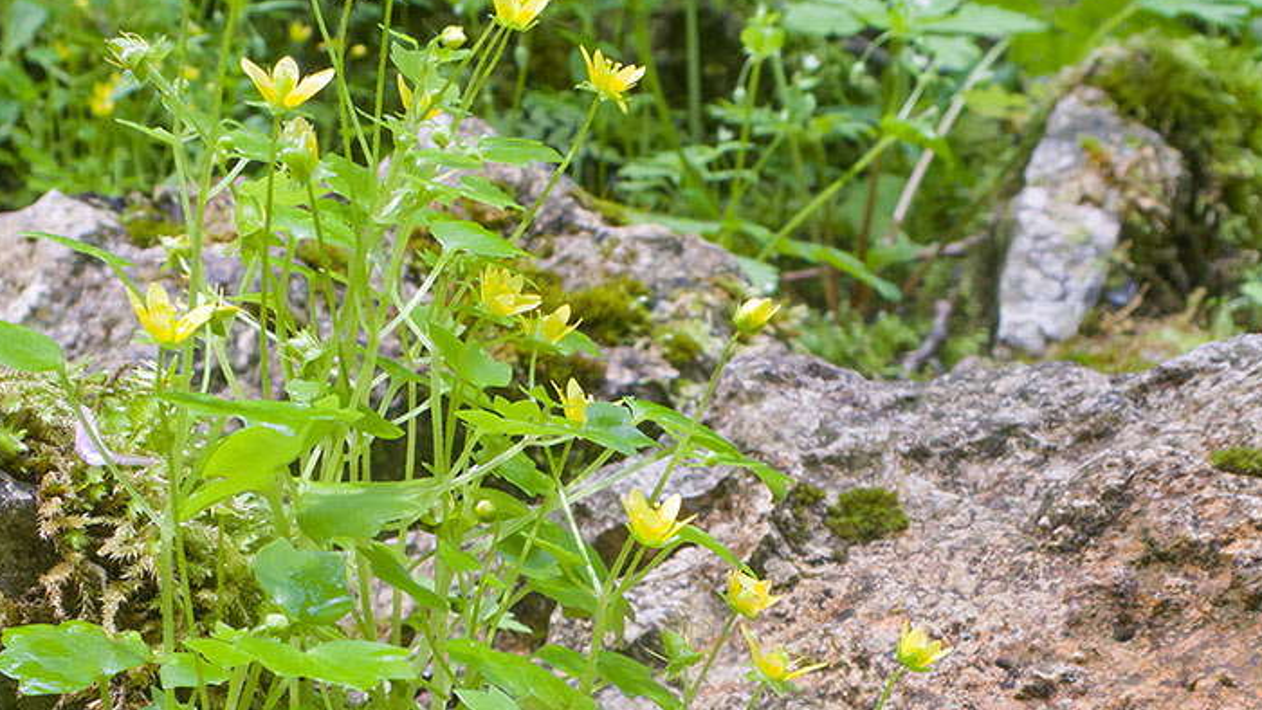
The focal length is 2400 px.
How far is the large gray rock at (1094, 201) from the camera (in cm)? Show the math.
Opposite edges: (1130, 120), (1023, 353)
Physical size ~ 6.2 cm
Size in pixels = sqrt((1130 - 1023)**2 + (353 - 120)**2) = 256 px
Depth = focal length * physical size / size in pixels = 2400 * 6.2 / 256 = 58.1 cm
